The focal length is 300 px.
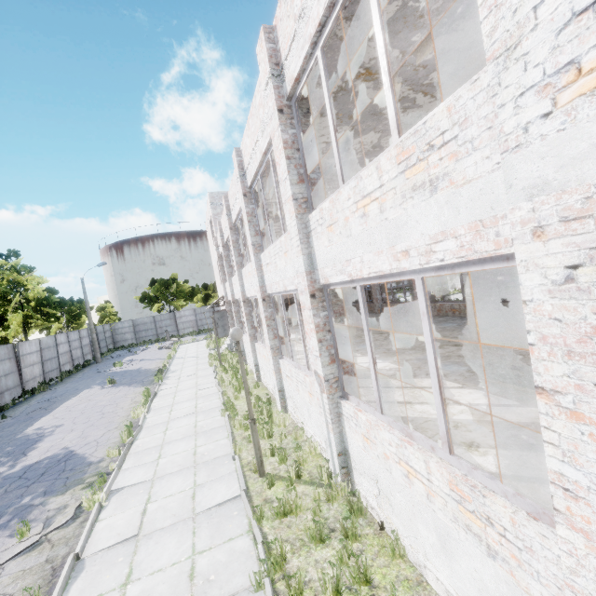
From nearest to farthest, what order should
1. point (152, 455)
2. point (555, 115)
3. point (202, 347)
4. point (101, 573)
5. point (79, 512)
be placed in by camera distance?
point (555, 115), point (101, 573), point (79, 512), point (152, 455), point (202, 347)

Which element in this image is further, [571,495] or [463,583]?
[463,583]

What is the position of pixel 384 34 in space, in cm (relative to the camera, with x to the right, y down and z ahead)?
(91, -279, 316)

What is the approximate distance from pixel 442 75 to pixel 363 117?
1780 millimetres

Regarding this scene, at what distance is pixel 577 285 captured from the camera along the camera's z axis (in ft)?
5.45

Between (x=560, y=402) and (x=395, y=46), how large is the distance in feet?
19.5

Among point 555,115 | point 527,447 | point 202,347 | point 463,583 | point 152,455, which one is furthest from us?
point 202,347

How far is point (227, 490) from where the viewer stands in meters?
6.48

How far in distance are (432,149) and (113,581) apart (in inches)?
295

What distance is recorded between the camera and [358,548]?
15.1 ft

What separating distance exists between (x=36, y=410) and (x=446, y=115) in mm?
22102

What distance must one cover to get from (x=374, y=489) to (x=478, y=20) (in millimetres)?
7881

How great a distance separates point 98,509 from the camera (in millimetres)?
6570

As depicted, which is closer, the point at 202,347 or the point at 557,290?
the point at 557,290

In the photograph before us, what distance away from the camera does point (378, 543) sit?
4.62 m

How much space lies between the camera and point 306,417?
316 inches

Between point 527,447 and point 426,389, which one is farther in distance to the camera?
point 426,389

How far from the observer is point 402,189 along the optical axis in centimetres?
310

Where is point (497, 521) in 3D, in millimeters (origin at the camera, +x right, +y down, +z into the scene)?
(1815, 2035, 2707)

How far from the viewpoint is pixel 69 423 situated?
42.9 feet

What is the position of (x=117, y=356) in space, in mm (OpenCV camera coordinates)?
(-20295, 6555, 33562)

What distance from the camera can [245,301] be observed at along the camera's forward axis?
1423cm

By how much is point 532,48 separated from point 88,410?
61.0 ft
